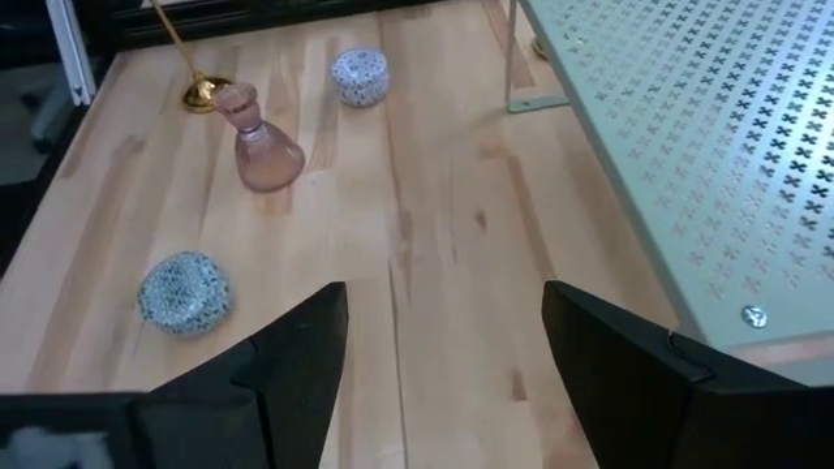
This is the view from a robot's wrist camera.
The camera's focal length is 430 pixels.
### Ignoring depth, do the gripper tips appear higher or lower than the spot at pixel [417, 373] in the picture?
higher

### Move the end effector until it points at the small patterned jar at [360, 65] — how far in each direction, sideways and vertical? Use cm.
left: 7.1, then up: 6.6

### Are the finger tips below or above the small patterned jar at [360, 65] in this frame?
below

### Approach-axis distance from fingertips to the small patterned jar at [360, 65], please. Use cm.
38.8

